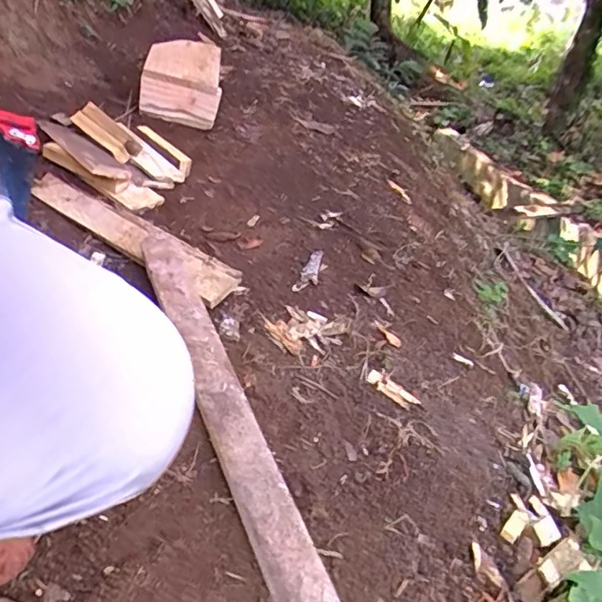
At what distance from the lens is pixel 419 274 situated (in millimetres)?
1273

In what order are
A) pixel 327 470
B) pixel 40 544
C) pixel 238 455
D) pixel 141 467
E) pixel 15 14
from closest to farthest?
pixel 141 467, pixel 40 544, pixel 238 455, pixel 327 470, pixel 15 14

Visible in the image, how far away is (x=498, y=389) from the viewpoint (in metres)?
1.175

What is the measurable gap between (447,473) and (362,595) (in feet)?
0.866

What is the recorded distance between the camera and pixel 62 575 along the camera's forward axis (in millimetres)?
550

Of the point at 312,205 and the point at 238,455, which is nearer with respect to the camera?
the point at 238,455

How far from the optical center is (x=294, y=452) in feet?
2.411

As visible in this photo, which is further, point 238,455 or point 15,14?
point 15,14

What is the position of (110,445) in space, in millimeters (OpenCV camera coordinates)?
(-109, 83, 315)

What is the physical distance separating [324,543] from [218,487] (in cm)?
14.1

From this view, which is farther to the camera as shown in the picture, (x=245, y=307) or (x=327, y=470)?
(x=245, y=307)

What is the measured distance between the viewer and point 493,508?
0.835 metres

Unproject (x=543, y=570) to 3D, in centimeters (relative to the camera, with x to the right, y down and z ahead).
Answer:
(34.0, 37.8, 77.6)

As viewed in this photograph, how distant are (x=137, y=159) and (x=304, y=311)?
0.604m

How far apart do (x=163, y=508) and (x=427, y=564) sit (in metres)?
0.330

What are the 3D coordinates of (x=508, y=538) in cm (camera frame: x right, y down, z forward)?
(30.4, 34.7, 80.9)

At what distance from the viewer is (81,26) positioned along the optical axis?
1.798 m

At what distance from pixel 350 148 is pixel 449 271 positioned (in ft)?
1.705

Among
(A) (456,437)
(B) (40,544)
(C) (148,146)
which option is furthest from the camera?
(C) (148,146)

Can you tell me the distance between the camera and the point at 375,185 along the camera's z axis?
1.600 m

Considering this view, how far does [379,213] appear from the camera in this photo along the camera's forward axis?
4.895 feet

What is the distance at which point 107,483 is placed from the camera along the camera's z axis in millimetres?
324

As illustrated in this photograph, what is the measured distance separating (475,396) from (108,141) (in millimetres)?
951
